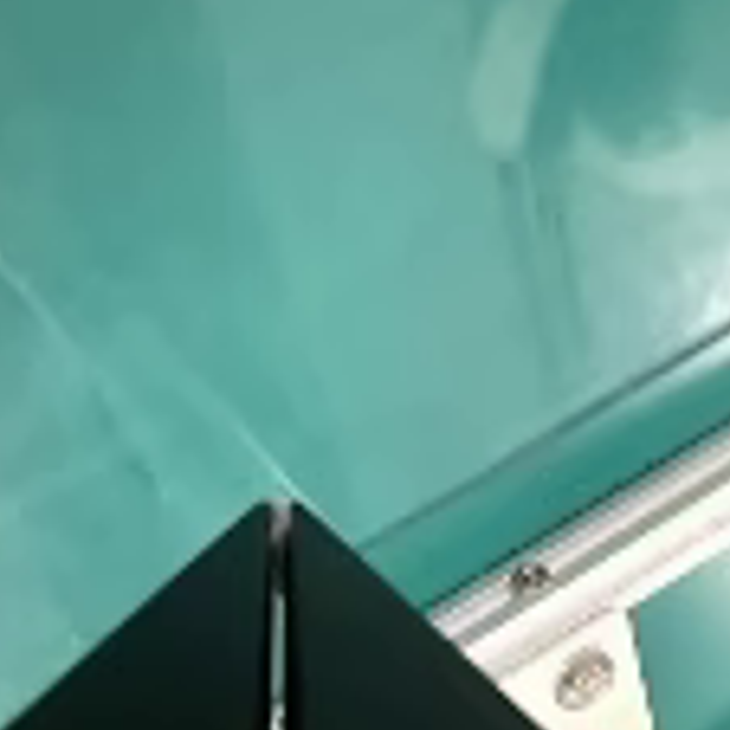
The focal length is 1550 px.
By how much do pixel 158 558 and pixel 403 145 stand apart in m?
0.109

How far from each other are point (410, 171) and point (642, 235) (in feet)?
0.244

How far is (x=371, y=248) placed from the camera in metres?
0.345

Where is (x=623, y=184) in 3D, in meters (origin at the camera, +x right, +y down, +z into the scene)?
(0.062, -0.043, 0.374)

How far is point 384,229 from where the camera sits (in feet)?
1.128

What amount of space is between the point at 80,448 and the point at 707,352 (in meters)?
0.177

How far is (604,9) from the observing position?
347 millimetres

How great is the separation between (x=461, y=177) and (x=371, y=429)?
6.4cm

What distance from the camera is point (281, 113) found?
1.038 ft

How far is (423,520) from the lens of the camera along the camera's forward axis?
39.1 cm

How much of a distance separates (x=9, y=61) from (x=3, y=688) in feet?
0.484

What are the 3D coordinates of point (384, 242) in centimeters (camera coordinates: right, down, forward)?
(0.4, -2.7, 34.6)

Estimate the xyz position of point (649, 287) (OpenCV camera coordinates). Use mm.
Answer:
(71, -20, 395)

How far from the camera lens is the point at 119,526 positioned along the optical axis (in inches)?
13.43

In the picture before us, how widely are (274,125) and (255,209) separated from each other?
0.73 inches

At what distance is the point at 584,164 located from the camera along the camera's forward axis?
14.37 inches

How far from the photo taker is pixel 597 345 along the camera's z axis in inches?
15.56

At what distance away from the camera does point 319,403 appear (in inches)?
14.08

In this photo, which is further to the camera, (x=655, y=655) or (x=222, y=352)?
(x=655, y=655)
